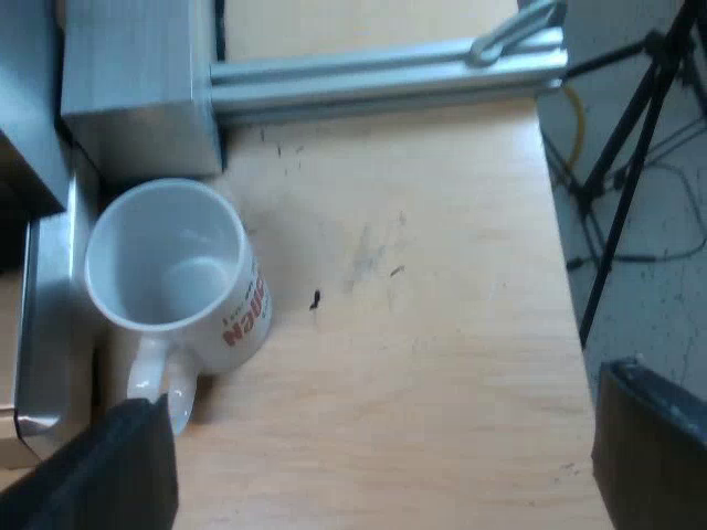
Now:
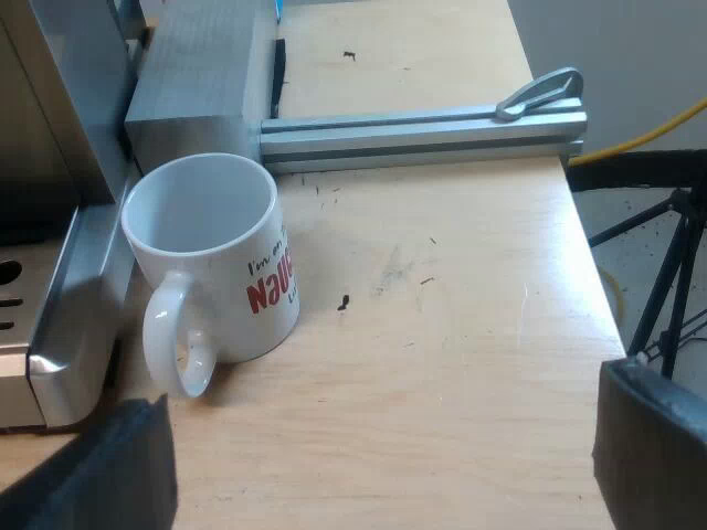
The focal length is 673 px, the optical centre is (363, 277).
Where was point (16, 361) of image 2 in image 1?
[4, 425]
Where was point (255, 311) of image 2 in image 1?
[232, 344]
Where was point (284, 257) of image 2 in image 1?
[256, 290]
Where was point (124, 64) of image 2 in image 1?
[41, 26]
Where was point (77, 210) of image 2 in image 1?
[29, 228]
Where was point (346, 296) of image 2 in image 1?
[317, 291]
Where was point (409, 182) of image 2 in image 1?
[376, 139]
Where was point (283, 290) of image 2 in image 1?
[256, 315]
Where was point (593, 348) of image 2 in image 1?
[557, 347]
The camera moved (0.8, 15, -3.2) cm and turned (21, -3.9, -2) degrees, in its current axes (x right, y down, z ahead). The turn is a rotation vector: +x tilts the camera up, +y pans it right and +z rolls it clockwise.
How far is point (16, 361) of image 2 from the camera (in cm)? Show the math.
In image 1: (4, 425)
Lens distortion: small
Without the rotation = (4, 425) rotated by (-21, 3.9, 2) degrees = (-1, 694)
Shift in y = 694 - 361 = 333 px
Pixels from centre = 694 - 277 = 417 px
Depth = (focal length · move down - pixels from centre · move ahead) / shift = (673 · 15 - 417 · (-3.2)) / 333 = (10095 - (-1334.4)) / 333 = 11429.4 / 333 = 34.3 cm
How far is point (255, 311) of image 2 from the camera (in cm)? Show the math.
In image 1: (232, 344)
Lens distortion: small
Without the rotation = (232, 344) rotated by (-21, 3.9, 2) degrees = (261, 608)
Shift in y = 608 - 311 = 297 px
Pixels from centre = 608 - 277 = 331 px
Depth = (focal length · move down - pixels from centre · move ahead) / shift = (673 · 15 - 331 · (-3.2)) / 297 = (10095 - (-1059.2)) / 297 = 11154.2 / 297 = 37.6 cm
